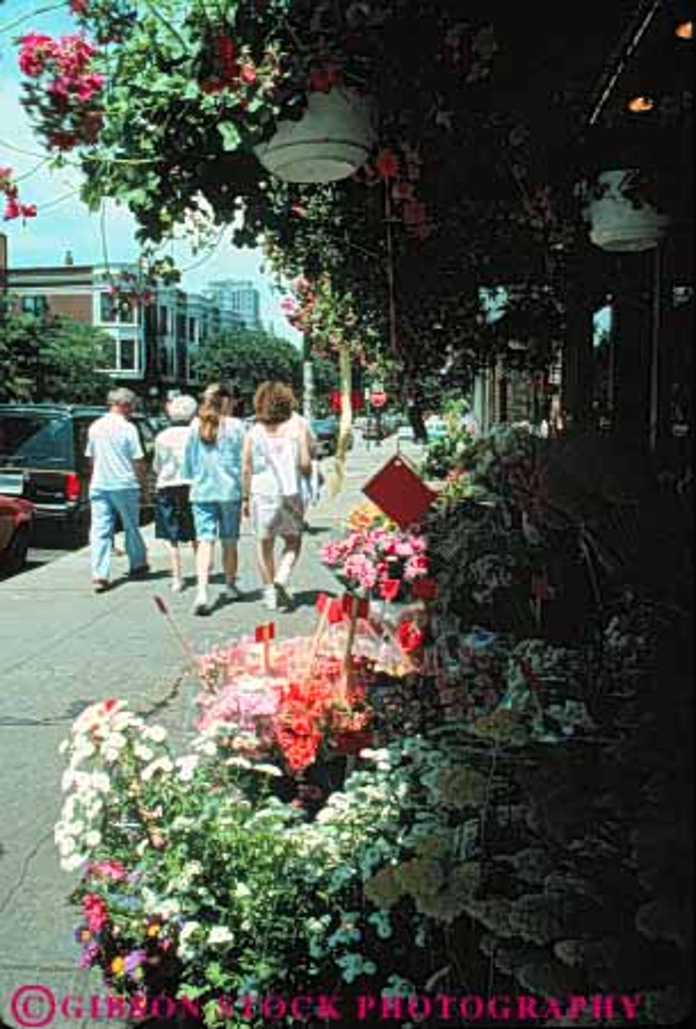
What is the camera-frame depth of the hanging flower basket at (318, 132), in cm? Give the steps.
Edge pixels: (256, 148), (372, 147)
Physical size across the line of sight: about 31.1 cm
Size in pixels = sqrt((372 - 256)^2 + (148 - 147)^2) = 116 px
Focal length: about 1130 px
Depth = focal length * physical size / size in pixels = 1130 * 31.1 / 116 = 303.0 cm
